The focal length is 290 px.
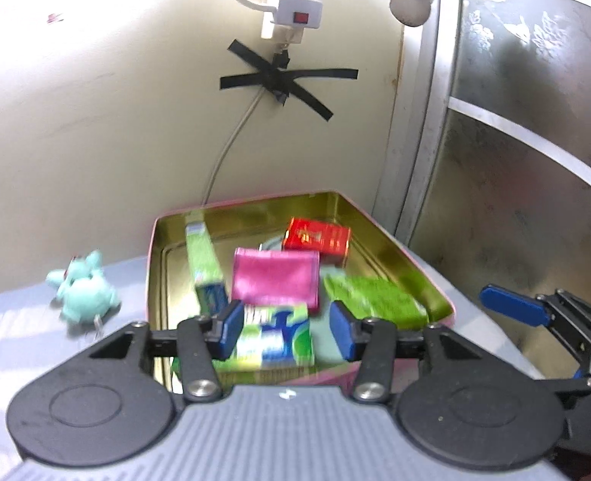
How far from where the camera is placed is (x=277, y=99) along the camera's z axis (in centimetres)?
38.0

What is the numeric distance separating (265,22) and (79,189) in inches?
13.34

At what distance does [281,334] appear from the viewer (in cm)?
23.9

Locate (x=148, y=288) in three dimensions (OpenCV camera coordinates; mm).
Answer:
(-155, 50, 271)

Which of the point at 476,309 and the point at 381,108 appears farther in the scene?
the point at 381,108

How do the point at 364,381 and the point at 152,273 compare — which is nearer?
the point at 364,381

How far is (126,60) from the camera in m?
0.252

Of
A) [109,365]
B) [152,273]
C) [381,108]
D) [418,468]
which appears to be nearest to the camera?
[418,468]

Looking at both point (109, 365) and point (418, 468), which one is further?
point (109, 365)

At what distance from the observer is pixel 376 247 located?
1.300ft

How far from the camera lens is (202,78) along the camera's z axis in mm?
317

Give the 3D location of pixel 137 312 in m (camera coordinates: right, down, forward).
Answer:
(-0.203, 0.093, 0.318)

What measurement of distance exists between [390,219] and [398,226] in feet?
0.098

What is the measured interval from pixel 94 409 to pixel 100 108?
364mm

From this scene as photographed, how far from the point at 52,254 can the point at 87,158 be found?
17.0 centimetres

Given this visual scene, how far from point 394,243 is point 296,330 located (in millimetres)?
188

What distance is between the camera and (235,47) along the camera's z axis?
30.9cm

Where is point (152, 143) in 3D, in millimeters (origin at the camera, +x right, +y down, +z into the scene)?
(-191, -131, 333)

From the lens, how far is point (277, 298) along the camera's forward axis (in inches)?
11.93

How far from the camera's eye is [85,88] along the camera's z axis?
9.58 inches

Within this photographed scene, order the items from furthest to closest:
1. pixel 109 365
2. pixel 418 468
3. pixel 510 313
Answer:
1. pixel 510 313
2. pixel 109 365
3. pixel 418 468

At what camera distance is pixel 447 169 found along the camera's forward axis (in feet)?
1.576

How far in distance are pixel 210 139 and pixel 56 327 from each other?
34.5cm
